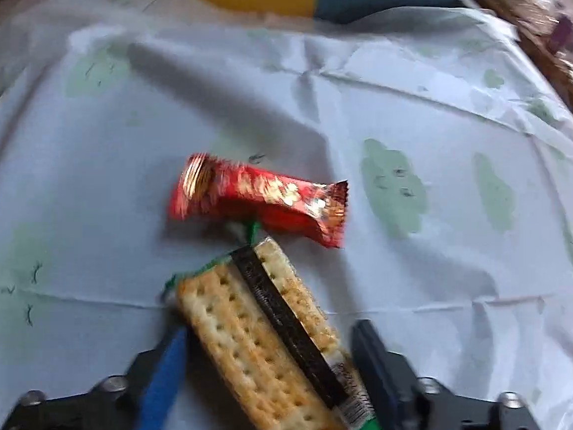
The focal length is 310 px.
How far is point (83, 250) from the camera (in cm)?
12.8
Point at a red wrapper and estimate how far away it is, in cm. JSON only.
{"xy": [213, 186], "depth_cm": 13.6}
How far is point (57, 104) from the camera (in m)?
0.15
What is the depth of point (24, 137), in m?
0.14
